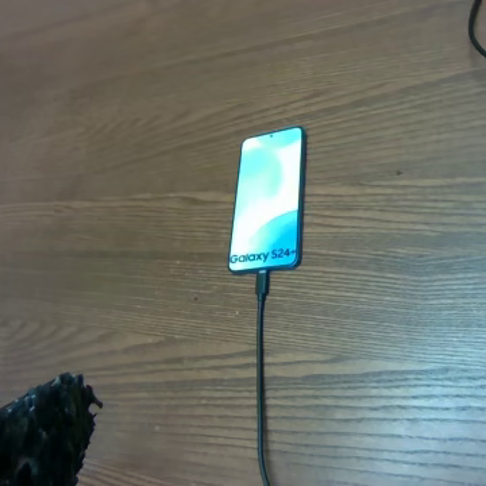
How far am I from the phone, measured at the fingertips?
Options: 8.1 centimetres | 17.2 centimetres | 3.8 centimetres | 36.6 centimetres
36.6 centimetres
